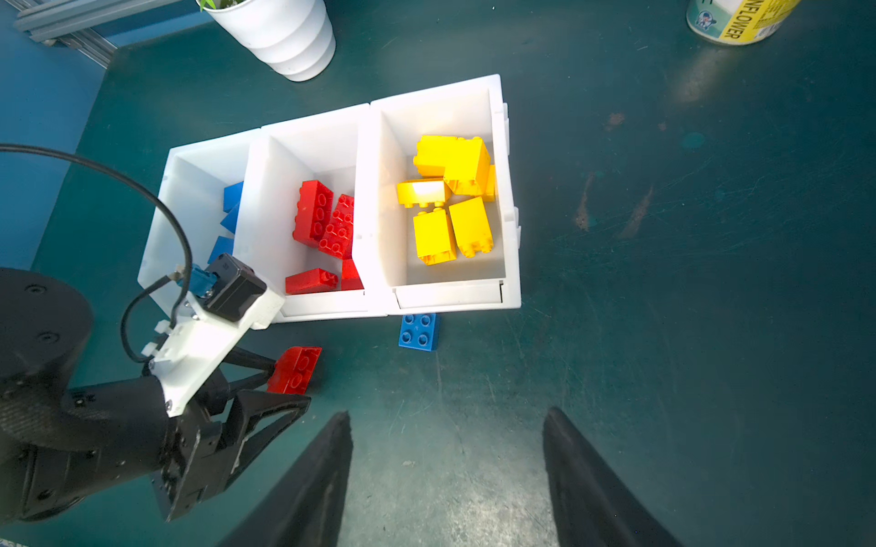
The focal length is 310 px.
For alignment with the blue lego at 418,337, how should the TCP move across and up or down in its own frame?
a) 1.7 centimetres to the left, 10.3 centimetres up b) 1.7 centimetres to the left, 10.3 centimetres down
b)
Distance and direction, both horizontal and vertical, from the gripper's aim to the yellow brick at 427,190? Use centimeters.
0.9 centimetres to the left, 0.3 centimetres up
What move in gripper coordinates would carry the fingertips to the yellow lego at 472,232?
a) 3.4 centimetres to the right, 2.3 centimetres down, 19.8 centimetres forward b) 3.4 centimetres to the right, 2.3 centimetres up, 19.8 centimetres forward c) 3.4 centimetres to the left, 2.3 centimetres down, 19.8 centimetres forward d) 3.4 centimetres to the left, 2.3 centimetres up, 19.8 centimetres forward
a)
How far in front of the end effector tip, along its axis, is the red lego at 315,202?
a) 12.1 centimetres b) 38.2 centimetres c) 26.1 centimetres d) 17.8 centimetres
c)
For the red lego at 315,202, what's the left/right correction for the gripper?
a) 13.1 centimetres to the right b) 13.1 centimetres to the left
b)
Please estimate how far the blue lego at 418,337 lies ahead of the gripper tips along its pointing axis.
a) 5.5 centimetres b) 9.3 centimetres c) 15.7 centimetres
c)
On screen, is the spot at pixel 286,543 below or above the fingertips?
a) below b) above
a)
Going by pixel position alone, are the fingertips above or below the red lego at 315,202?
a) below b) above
a)
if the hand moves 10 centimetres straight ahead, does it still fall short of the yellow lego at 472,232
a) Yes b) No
a)
